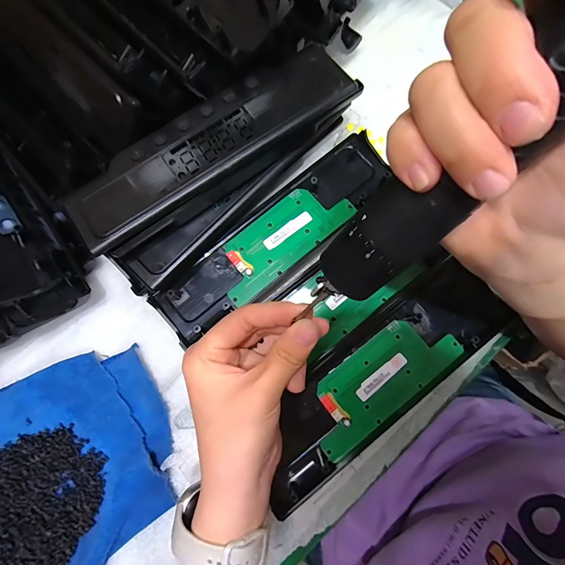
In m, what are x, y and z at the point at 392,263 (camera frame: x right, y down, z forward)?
(0.047, -0.008, 0.143)

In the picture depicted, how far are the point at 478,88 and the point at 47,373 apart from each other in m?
0.342

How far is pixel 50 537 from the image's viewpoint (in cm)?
25.1

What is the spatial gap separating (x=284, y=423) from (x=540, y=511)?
17.0cm

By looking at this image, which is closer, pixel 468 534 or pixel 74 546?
pixel 468 534

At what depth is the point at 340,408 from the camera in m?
0.262

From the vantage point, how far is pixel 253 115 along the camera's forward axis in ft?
0.865

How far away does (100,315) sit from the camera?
0.988 ft

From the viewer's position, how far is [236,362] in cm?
21.3

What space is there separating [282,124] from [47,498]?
1.140 feet

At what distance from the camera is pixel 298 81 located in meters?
0.270

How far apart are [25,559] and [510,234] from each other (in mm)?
376

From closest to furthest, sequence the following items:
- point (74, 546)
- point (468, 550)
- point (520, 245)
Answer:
1. point (520, 245)
2. point (468, 550)
3. point (74, 546)

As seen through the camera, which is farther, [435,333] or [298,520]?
[435,333]

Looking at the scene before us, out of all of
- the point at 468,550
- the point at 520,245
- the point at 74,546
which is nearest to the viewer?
the point at 520,245

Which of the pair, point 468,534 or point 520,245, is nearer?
point 520,245

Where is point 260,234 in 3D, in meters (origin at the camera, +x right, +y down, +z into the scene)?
(-0.020, -0.044, 0.301)

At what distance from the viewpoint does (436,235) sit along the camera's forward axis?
5.24 inches

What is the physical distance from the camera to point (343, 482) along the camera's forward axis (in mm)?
266

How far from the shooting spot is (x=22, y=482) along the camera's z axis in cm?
26.4

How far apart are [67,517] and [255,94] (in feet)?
1.188

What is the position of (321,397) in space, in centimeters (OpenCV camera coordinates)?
(3.0, 9.1, 26.3)

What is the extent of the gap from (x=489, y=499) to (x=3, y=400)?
384mm
